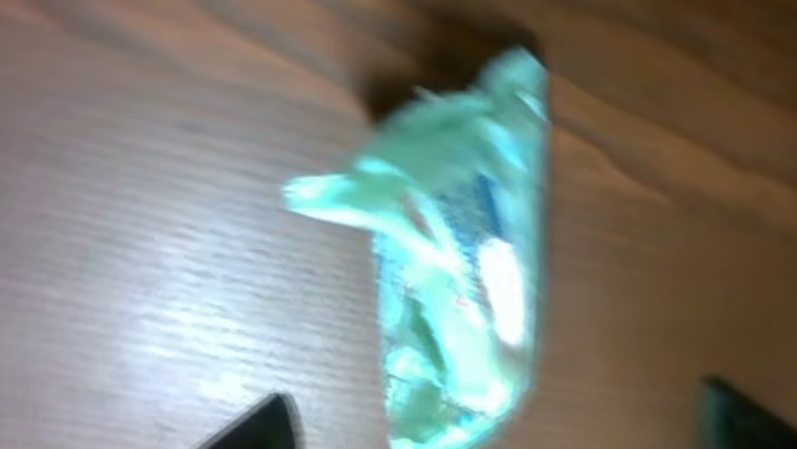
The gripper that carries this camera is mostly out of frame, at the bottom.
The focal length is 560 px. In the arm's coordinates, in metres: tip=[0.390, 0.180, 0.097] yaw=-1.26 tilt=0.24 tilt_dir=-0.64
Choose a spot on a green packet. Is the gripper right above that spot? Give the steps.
Green packet: pixel (439, 186)
Spot straight below the gripper: (435, 287)
Error right in the picture ≈ 0.001 m
Error up in the picture ≈ 0.028 m
Picture right, in the arm's axes = (cos(yaw), sin(yaw)) = (cos(-1.26), sin(-1.26)) = (0.306, -0.952)
Picture up, in the arm's axes = (-sin(yaw), cos(yaw)) = (0.952, 0.306)
Move = error right × picture right + error up × picture up = 0.001 × (0.306, -0.952) + 0.028 × (0.952, 0.306) = (0.027, 0.008) m
Goal = tip + move = (0.390, 0.180) + (0.027, 0.008) = (0.417, 0.188) m
Length of the move = √(0.027² + 0.008²) = 0.028 m
Lined up (within 0.02 m)? 0.028 ≥ 0.02, so no
